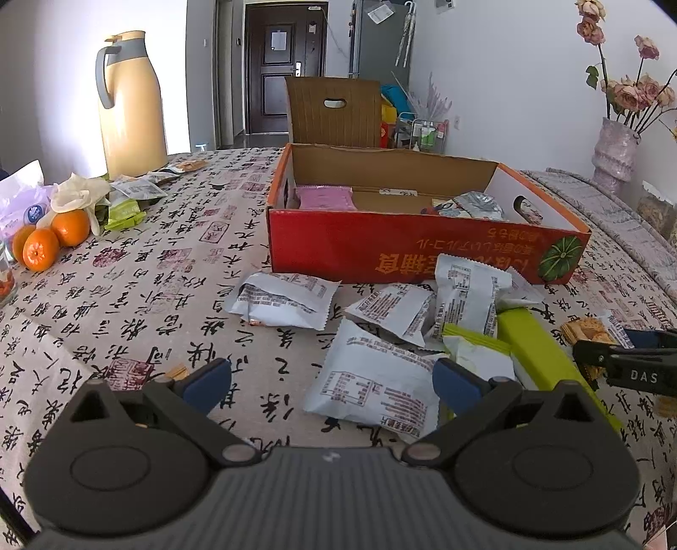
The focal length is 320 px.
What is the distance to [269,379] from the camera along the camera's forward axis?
0.191m

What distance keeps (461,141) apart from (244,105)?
3.573m

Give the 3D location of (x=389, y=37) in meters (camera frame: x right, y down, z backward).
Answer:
(0.529, -2.310, -2.284)

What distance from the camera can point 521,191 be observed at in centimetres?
37.3

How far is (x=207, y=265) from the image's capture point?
0.287 meters

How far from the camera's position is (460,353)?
0.186m

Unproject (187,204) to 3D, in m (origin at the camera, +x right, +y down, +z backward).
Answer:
(-0.205, -0.110, -0.404)

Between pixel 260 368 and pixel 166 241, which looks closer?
pixel 260 368

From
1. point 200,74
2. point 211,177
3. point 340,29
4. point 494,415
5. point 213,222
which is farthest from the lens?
point 340,29

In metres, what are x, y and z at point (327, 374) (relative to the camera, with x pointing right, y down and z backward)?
(-0.003, 0.051, -0.170)

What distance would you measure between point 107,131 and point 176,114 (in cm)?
228.5

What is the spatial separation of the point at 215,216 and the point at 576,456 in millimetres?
399

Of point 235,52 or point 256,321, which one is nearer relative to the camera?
point 256,321

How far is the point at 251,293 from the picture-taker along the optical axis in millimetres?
227

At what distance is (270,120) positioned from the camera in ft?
13.825

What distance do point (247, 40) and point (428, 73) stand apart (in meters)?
3.033

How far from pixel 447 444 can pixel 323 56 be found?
494.1 cm

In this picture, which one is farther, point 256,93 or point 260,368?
point 256,93

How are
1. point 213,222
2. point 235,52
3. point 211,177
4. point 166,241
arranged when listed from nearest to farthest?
1. point 166,241
2. point 213,222
3. point 211,177
4. point 235,52

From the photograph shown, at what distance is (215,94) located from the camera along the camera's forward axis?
113.68 inches

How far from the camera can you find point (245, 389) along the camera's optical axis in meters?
0.184

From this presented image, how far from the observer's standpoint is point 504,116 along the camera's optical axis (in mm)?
1223

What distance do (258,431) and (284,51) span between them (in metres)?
4.930
